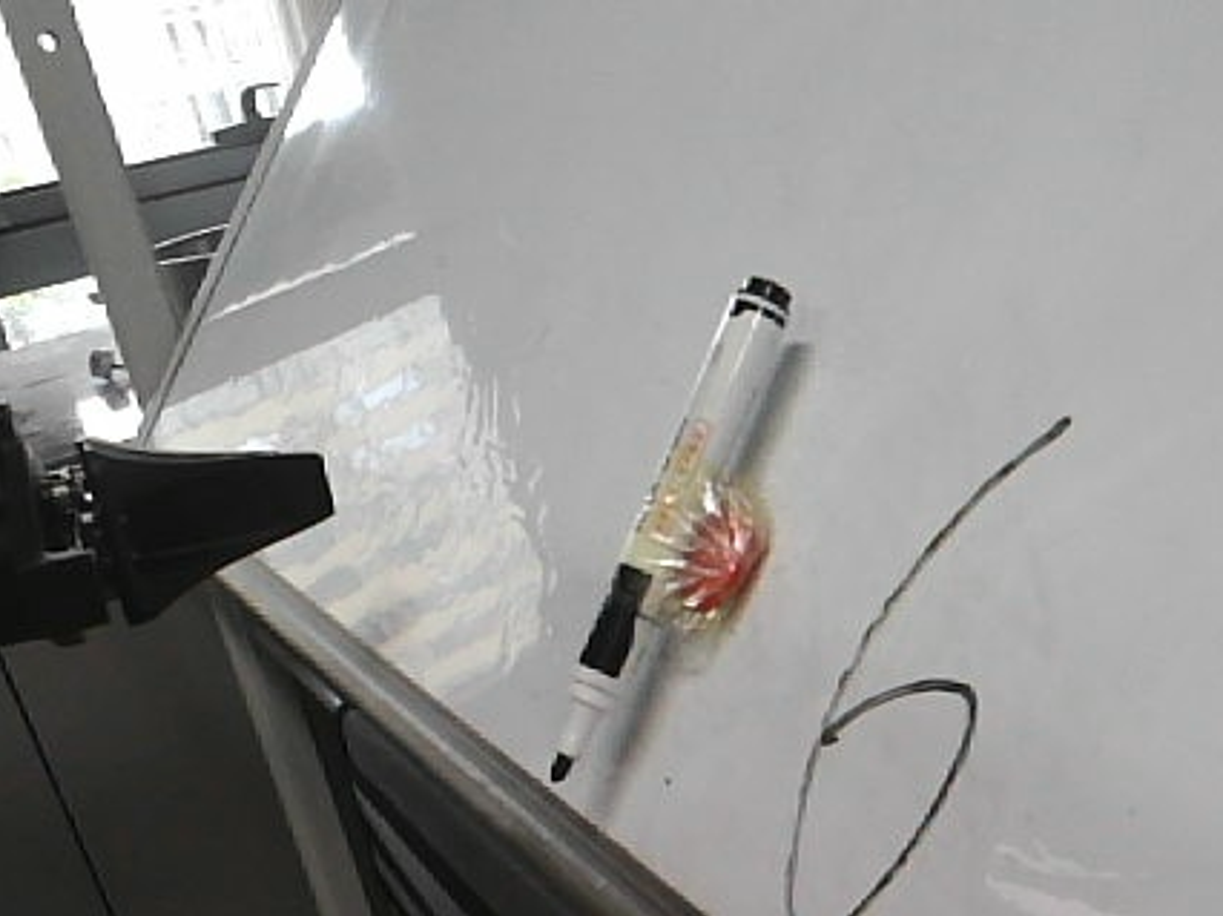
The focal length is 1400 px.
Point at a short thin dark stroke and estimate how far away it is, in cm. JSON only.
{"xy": [960, 690], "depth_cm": 29.3}
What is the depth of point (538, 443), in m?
0.476
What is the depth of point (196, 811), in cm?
111.5
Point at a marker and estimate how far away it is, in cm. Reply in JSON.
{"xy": [750, 343], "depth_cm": 35.7}
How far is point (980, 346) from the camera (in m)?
0.325
